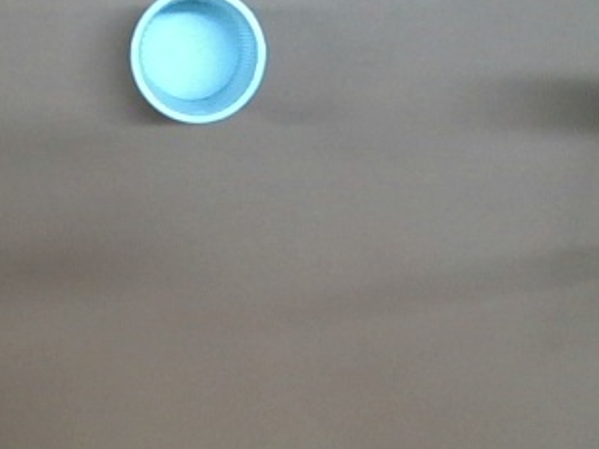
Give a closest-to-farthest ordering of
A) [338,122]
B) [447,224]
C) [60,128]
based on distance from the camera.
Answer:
1. [60,128]
2. [338,122]
3. [447,224]

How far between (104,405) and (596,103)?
0.491 meters

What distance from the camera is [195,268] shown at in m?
0.632

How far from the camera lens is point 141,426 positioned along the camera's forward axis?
0.664 metres

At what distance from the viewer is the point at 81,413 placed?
0.651 m

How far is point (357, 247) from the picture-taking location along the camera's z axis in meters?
0.651

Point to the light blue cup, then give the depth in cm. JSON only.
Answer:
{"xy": [199, 52], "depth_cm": 57.8}

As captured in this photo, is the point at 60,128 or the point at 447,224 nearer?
the point at 60,128

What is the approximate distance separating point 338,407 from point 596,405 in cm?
23.9

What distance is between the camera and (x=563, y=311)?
2.292ft

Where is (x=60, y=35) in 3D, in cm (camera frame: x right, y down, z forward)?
(-18.7, -14.8, 56.1)

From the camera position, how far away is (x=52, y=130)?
22.82 inches

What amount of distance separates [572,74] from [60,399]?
20.26 inches

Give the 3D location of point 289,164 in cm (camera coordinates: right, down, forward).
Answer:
(-0.9, -4.9, 62.1)

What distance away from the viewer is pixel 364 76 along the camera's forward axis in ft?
2.005

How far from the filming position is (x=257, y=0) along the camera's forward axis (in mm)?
580

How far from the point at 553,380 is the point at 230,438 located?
0.978 feet

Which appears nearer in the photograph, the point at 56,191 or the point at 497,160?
the point at 56,191
